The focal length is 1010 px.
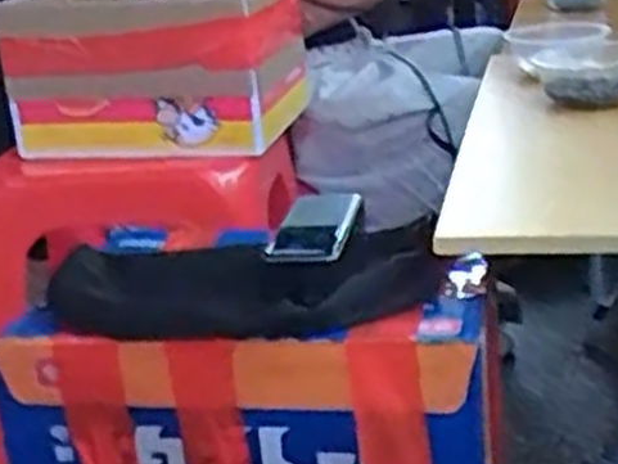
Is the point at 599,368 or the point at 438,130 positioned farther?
the point at 599,368

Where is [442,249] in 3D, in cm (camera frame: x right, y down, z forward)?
(8.8, 1.2, 65.9)

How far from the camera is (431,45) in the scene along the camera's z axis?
159.0 centimetres

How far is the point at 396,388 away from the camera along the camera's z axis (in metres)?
0.65

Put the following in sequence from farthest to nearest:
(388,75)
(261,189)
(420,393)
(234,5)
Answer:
1. (388,75)
2. (261,189)
3. (234,5)
4. (420,393)

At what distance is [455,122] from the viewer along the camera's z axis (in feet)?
4.25

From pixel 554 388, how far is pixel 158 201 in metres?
0.73

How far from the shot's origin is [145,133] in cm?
111.7

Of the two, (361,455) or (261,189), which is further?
(261,189)

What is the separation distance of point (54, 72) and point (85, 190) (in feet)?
0.44

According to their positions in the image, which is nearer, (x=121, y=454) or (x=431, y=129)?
(x=121, y=454)

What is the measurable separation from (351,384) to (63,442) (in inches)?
8.18

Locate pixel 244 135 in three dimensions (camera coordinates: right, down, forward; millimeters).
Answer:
(-69, -104, 1098)

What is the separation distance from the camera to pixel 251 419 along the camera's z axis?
67.7cm

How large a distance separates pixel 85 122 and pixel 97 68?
6.4 cm

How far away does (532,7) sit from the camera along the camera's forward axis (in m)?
1.64

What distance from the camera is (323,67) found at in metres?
1.42

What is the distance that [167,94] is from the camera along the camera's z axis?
1.09 meters

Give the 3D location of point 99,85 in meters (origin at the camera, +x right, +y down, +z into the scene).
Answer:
(-0.224, -0.157, 1.106)

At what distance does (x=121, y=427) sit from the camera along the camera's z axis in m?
0.70

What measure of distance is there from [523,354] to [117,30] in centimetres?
83.3

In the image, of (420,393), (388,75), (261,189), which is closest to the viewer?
(420,393)

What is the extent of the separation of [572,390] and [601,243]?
0.94m
